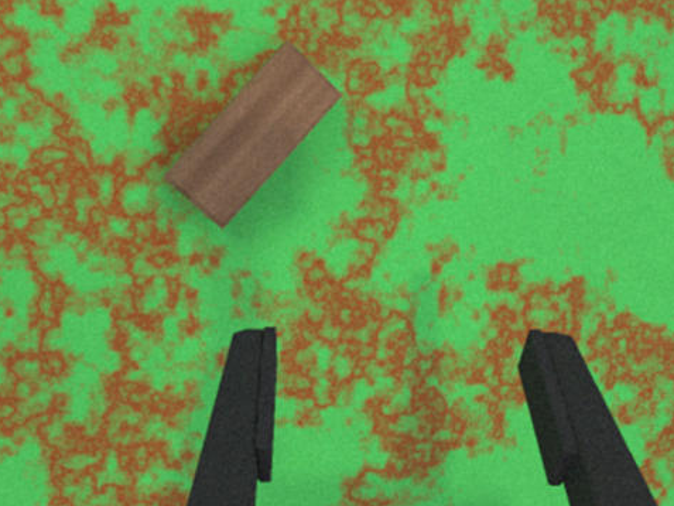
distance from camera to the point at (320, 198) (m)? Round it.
Around 0.22 metres.
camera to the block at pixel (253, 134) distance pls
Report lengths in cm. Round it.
Estimated at 20 centimetres.
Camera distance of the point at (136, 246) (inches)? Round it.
I'd estimate 8 inches.
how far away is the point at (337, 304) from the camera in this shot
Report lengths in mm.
About 224 millimetres.
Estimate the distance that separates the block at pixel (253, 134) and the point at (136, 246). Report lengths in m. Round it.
0.05 metres
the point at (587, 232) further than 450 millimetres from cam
nope
